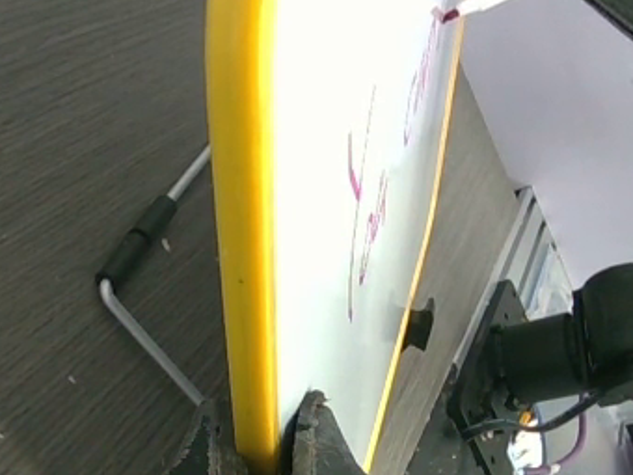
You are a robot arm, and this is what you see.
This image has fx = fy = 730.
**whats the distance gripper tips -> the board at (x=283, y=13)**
approximately 0.088 metres

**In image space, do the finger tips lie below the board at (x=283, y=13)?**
yes

